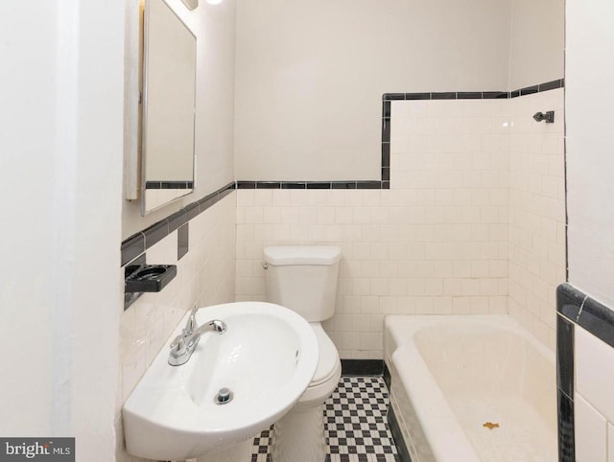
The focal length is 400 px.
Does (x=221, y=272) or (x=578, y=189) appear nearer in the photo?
(x=578, y=189)

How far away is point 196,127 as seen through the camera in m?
1.54

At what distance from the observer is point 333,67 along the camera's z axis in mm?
2424

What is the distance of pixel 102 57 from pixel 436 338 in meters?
2.38

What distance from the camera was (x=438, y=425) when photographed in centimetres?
144

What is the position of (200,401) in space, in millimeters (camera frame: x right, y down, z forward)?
(-289, 461, 1089)

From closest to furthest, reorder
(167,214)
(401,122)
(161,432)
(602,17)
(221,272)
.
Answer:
(602,17), (161,432), (167,214), (221,272), (401,122)

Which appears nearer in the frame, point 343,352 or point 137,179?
point 137,179

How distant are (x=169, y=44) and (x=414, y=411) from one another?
5.08ft

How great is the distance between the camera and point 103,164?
0.32 m

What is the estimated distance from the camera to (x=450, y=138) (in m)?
2.44

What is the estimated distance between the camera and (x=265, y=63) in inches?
95.9

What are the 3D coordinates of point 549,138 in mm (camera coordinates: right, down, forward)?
(1233, -471, 2049)

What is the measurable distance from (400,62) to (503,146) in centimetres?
80

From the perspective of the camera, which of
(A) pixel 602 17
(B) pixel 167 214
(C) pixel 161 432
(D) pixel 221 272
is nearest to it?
(A) pixel 602 17

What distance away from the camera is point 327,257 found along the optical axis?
227 centimetres

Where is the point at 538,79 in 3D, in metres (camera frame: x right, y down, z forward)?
(1.23, -0.80, 2.13)

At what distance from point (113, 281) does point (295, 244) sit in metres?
2.14

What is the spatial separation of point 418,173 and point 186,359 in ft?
6.02

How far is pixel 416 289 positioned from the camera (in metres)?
2.52

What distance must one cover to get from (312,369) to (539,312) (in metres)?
1.68

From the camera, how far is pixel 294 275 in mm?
2268

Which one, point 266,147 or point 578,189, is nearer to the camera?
point 578,189
